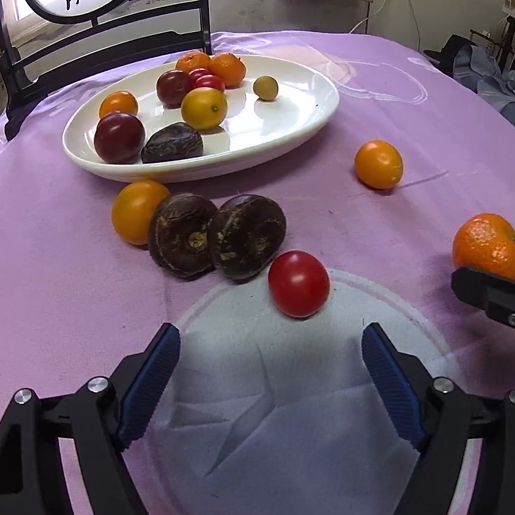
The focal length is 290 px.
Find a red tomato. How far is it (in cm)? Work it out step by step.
Position in the image: (298, 284)
Opposite edges: (288, 251), (310, 316)
Size in the image = √((310 − 288)² + (316 − 251)²) = 69 px
Real size ≈ 3.1 cm
Distance = focal length × real size ÷ size in the image = 290 × 3.1 ÷ 69 = 13.0 cm
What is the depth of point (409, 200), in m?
0.187
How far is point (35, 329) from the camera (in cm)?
12.2
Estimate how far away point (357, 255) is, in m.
0.157
